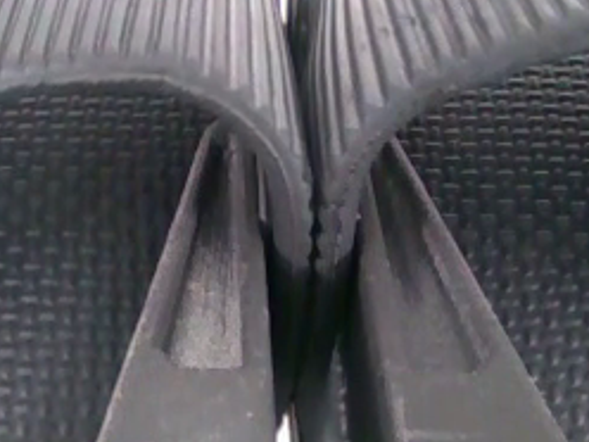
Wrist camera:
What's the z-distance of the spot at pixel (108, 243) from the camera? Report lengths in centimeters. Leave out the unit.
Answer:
14.6
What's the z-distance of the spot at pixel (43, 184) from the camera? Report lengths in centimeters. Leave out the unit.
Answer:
15.0
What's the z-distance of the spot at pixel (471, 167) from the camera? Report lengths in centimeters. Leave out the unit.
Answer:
15.3
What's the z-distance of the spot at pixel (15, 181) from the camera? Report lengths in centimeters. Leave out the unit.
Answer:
15.0
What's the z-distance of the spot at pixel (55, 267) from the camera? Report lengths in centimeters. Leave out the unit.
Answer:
14.4
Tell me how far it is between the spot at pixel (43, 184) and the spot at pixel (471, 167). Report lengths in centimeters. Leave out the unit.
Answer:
8.4
